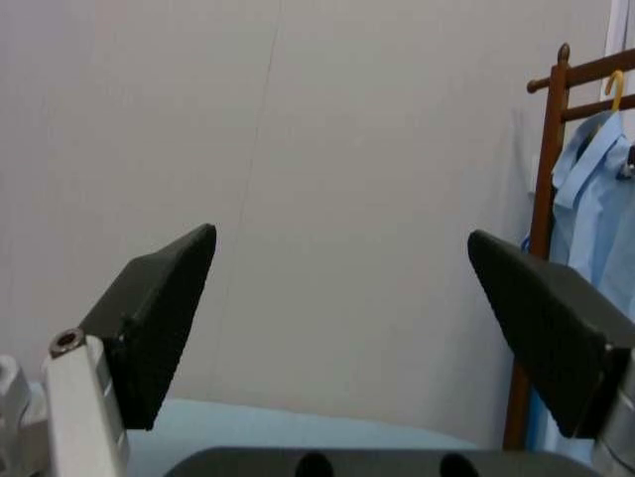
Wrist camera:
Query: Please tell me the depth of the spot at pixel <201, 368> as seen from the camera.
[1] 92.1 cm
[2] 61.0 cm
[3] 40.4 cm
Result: [2] 61.0 cm
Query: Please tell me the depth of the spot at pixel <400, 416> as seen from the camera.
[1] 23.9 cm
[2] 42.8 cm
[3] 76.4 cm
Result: [3] 76.4 cm
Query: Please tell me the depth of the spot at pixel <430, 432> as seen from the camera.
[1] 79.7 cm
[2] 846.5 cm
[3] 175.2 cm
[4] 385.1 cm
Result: [1] 79.7 cm
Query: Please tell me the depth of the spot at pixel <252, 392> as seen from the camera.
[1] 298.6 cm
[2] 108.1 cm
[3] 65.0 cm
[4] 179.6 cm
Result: [3] 65.0 cm
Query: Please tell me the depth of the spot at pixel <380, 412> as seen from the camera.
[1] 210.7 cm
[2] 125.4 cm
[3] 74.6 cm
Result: [3] 74.6 cm
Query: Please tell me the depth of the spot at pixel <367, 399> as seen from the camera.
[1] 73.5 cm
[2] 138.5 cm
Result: [1] 73.5 cm
